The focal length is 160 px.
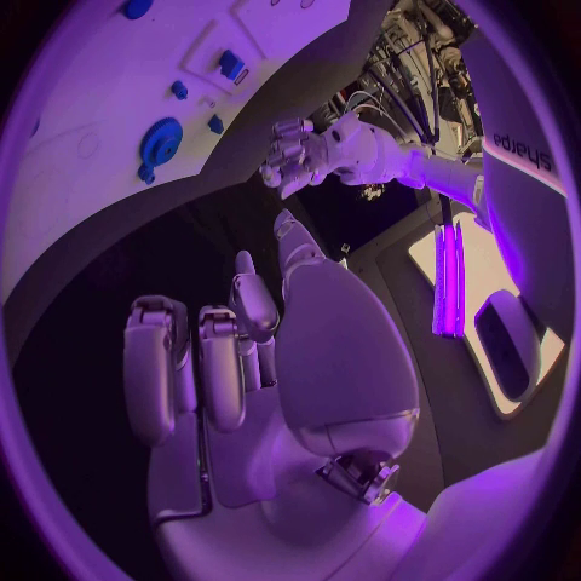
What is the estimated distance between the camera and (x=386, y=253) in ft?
7.20

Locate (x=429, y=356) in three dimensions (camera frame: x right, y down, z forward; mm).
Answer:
(1285, 474, 1083)

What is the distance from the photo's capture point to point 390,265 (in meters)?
2.02

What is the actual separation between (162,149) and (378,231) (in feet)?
10.19

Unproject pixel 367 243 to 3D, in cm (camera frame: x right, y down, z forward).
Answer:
(146.9, -67.0, 268.1)

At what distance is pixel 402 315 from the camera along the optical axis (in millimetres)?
1510

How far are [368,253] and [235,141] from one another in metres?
2.68

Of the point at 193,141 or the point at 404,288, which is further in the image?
the point at 404,288

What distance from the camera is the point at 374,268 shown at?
2237 millimetres

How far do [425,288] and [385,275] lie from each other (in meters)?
0.61

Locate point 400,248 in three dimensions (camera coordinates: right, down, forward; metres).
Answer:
(1.682, -0.491, 2.030)

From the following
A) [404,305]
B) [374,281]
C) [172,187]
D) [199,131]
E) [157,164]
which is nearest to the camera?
[157,164]

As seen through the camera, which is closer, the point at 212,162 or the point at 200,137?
the point at 200,137

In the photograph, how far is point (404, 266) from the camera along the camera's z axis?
1814mm

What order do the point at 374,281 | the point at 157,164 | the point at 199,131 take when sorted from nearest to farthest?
the point at 157,164
the point at 199,131
the point at 374,281

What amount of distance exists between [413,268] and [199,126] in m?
2.32

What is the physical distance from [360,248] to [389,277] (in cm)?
95.9

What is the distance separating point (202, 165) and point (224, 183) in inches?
9.52

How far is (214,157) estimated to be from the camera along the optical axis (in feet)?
1.03

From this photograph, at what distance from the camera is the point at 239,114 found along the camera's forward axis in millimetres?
231

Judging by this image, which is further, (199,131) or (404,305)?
(404,305)

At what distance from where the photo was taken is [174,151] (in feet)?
0.51

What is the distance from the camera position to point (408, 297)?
5.119 ft
